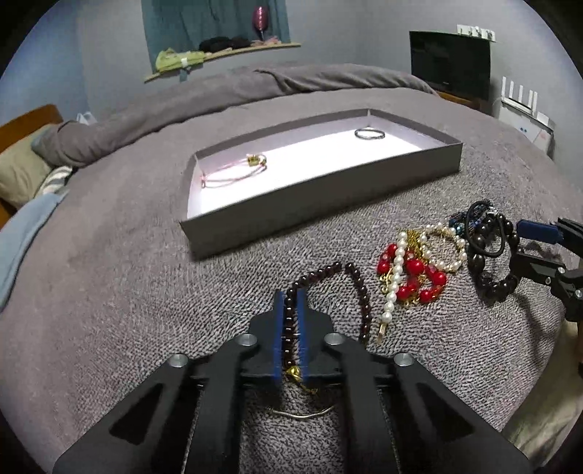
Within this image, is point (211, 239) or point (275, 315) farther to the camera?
point (211, 239)

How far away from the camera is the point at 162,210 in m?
0.235

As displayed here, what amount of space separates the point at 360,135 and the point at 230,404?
0.346 metres

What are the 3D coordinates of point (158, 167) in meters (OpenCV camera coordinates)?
(-0.251, -0.138, 0.352)

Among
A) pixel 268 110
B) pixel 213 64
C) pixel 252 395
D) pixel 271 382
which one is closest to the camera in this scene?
pixel 271 382

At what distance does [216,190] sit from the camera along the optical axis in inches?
9.58

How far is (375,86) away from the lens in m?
0.725

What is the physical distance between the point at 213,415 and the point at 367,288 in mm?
102

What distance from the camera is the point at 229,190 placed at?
23.8cm

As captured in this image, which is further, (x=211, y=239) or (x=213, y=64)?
(x=213, y=64)

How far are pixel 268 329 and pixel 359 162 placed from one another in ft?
0.717

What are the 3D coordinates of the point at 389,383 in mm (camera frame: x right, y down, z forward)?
(34, 50, 62)

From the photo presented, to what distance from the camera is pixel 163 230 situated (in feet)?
0.665

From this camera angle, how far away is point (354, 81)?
2.314 feet

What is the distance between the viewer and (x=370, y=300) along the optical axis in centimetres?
11.6

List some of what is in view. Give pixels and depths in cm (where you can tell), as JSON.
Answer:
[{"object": "silver ring", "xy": [370, 133]}, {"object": "grey tray", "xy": [321, 204], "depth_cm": 16.2}, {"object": "thin silver bangle", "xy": [302, 416]}, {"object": "dark red bead bracelet", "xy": [359, 291]}, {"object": "pink cord bracelet", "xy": [237, 171]}]

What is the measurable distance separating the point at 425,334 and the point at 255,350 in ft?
0.306

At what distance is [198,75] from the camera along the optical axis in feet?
5.290
